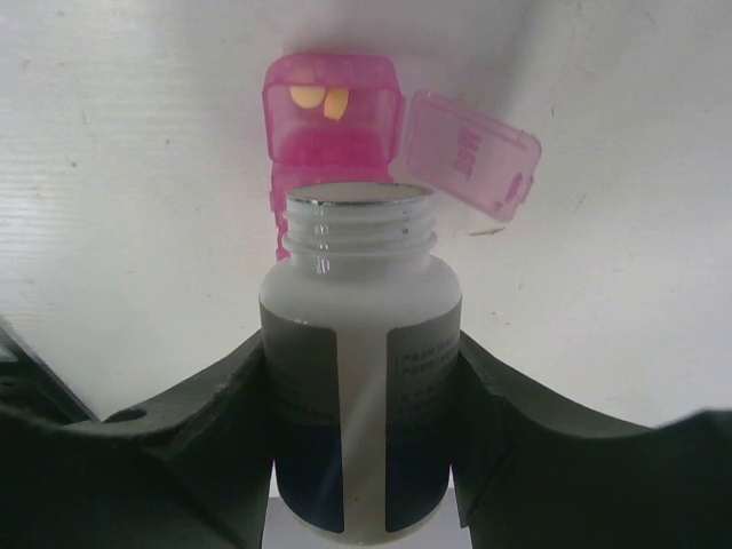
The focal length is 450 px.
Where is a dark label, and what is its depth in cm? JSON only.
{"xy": [421, 423], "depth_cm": 10.2}
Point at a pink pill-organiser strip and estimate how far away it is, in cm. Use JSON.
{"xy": [331, 114], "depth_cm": 12.5}
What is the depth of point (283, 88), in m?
0.119
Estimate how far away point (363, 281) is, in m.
0.093
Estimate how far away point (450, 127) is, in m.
0.155
